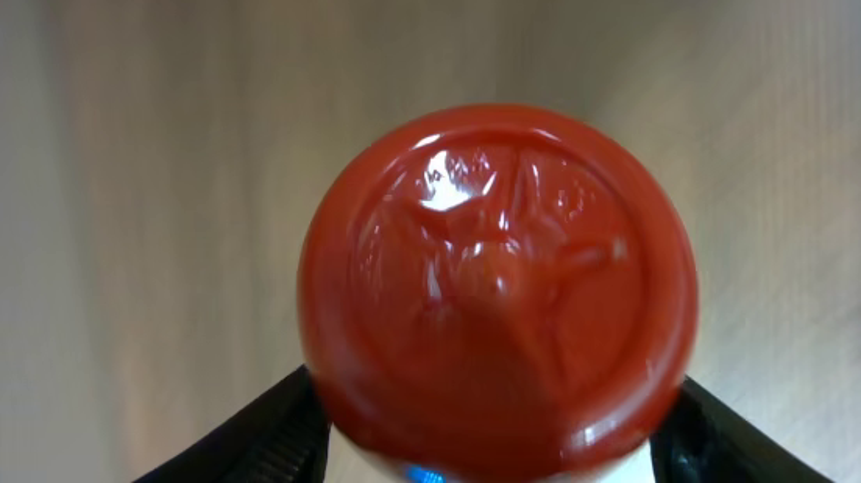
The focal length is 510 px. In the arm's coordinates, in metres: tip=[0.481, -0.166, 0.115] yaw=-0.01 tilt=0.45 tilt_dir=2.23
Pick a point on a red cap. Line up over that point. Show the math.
Red cap: at (496, 289)
Spot straight below the gripper: (490, 386)
Offset right in the image ~ 0.006 m
Offset up in the image ~ 0.024 m
Image right, in the arm's axes = (cos(yaw), sin(yaw)) = (cos(-0.01), sin(-0.01)) = (1.000, -0.010)
Image up, in the arm's axes = (-sin(yaw), cos(yaw)) = (0.010, 1.000)
Move = offset right * image right + offset up * image up = 0.006 * (1.000, -0.010) + 0.024 * (0.010, 1.000) = (0.006, 0.024) m
Goal = tip + move = (0.481, -0.166) + (0.006, 0.024) = (0.487, -0.142) m
Length of the move = sqrt(0.006**2 + 0.024**2) = 0.025 m
Lined up already (within 0.02 m)? 0.025 >= 0.02, so no
